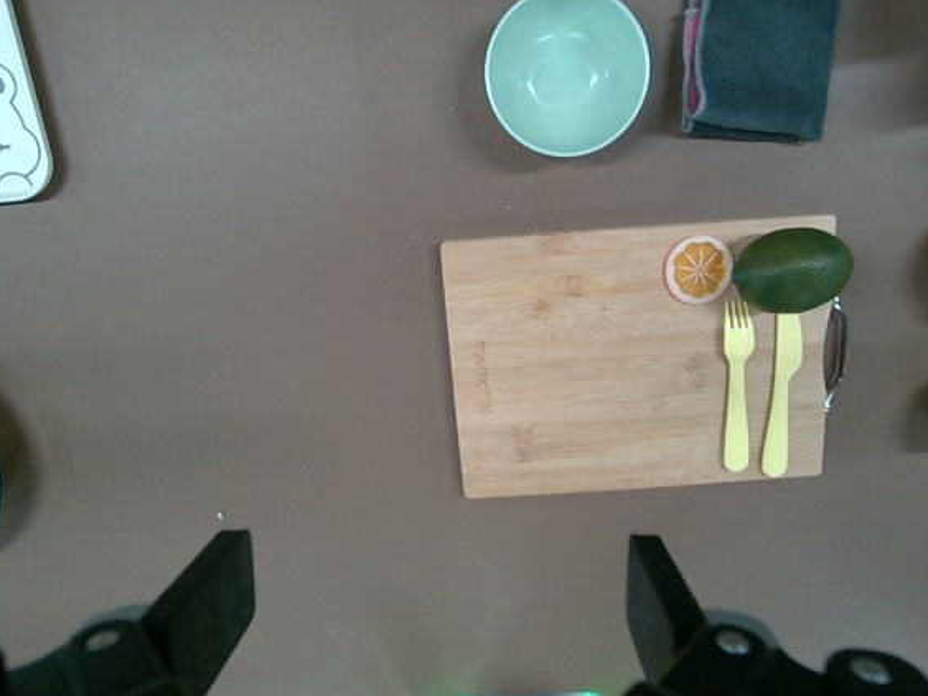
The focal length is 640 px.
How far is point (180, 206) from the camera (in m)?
0.545
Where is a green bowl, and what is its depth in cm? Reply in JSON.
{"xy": [567, 60], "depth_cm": 49.6}
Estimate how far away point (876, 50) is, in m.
0.504
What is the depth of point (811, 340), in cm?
55.1
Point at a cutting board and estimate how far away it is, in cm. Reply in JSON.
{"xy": [589, 380], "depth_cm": 56.2}
